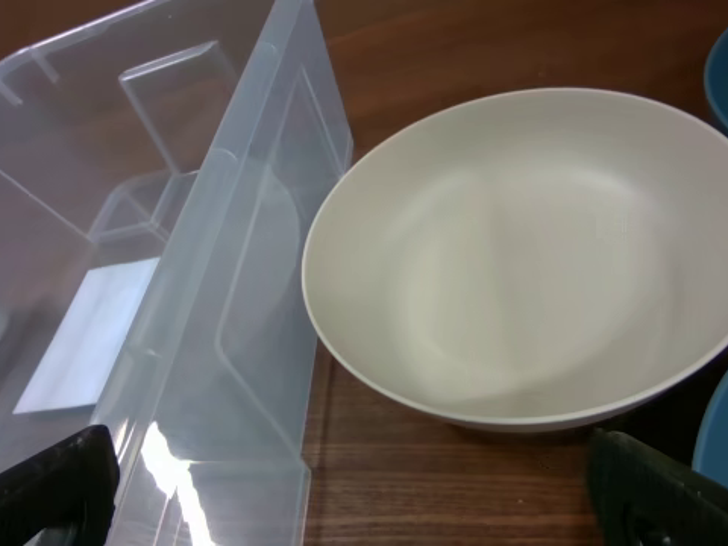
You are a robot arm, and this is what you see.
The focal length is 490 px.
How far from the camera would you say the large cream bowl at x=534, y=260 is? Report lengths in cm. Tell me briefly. About 26.1 centimeters from the camera.
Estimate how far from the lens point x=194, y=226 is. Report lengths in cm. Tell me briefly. 17.2 centimeters, roughly.
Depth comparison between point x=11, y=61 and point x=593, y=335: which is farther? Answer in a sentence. Point x=11, y=61 is farther.
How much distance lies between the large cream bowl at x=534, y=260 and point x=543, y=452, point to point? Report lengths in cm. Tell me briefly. Approximately 10.3 centimeters.
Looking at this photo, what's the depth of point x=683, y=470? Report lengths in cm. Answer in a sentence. Its depth is about 7.3 centimeters.
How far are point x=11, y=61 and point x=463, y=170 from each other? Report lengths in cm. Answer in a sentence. That's roughly 35.7 centimeters.
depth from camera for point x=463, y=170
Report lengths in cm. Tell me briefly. About 31.0 centimeters.
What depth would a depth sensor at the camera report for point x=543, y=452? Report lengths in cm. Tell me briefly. Roughly 19.8 centimeters.
